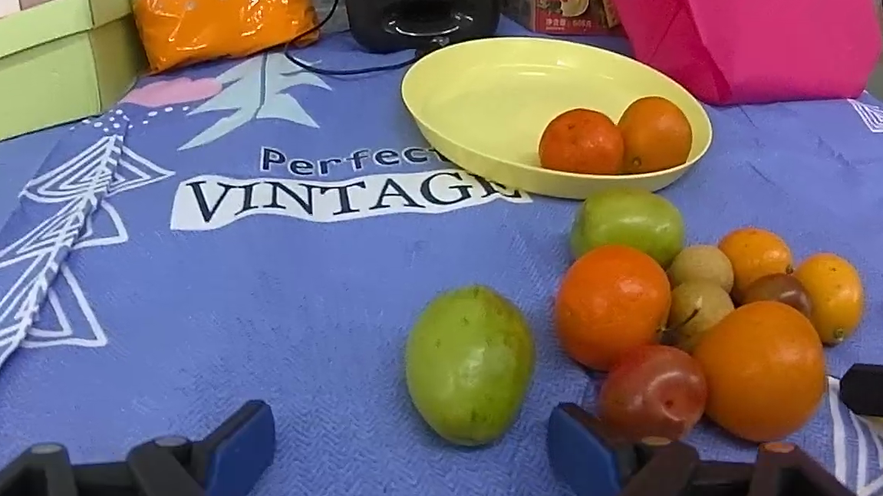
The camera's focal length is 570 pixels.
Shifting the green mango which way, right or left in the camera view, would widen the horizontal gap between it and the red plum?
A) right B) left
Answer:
B
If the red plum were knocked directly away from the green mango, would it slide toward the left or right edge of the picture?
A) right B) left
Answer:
A
